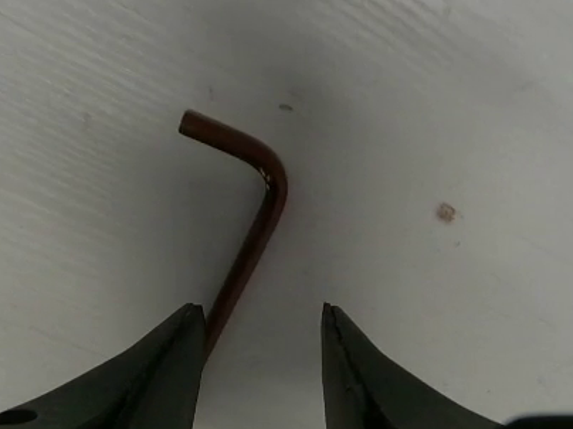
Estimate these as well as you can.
distance from the surface at (x=146, y=296) to the surface at (x=146, y=17): 81 millimeters.
camera depth of the surface at (x=146, y=17): 139 millimeters.
lens-to-surface at (x=424, y=190) distance: 159 millimeters.
the surface at (x=141, y=232) z distance from camera: 163 millimeters.
the surface at (x=315, y=150) depth estimate: 154 millimeters.
the surface at (x=80, y=269) distance to camera: 167 millimeters.
the surface at (x=146, y=296) distance from viewpoint: 172 millimeters.
